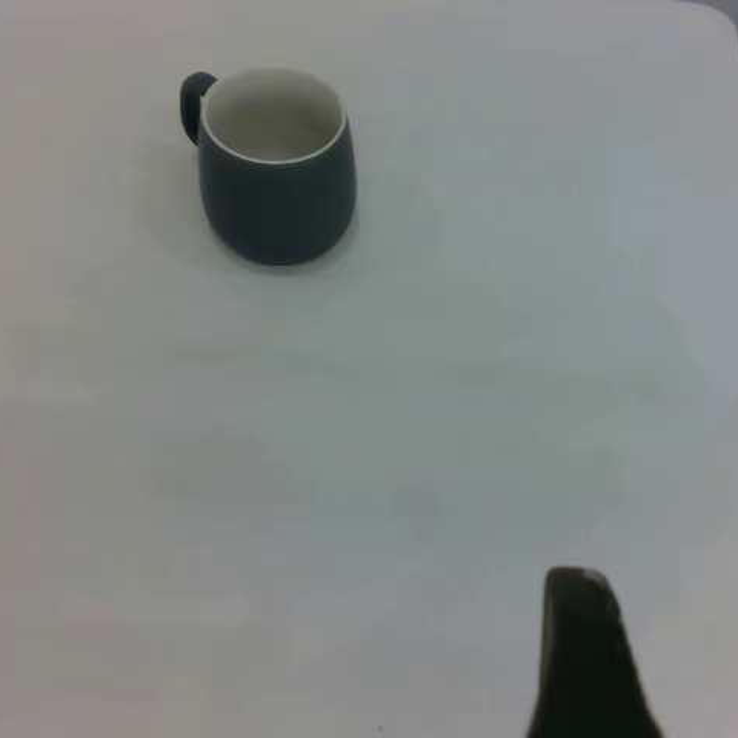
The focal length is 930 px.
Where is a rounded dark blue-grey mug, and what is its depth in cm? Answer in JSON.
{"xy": [271, 129], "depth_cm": 57.9}
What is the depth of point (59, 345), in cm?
53.6
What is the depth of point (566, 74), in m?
0.675
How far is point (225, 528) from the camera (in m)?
0.489
